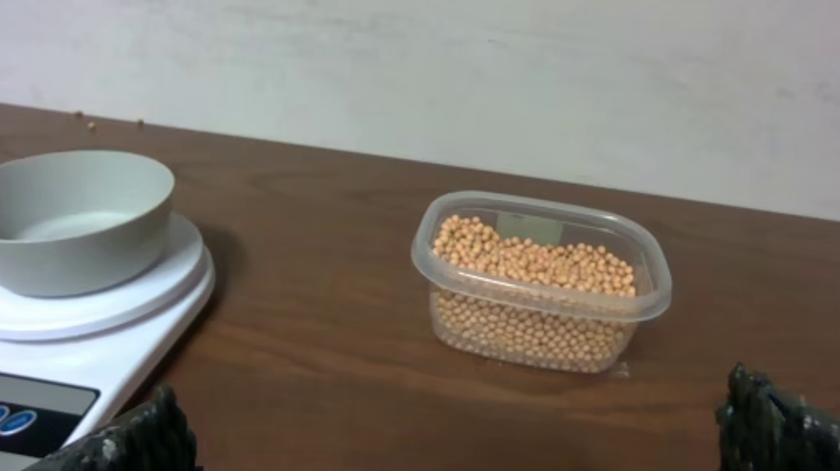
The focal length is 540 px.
**distance left right from fingers to the bowl @ (x=57, y=217)?**
Probably 263 mm left.

**Determine the left-right offset of the scale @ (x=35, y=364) from the fingertips.**
218 mm left.

**Would a 100 mm advance of the TCP along its approach vector fall short of the bowl @ (x=57, y=217)?**
Yes.

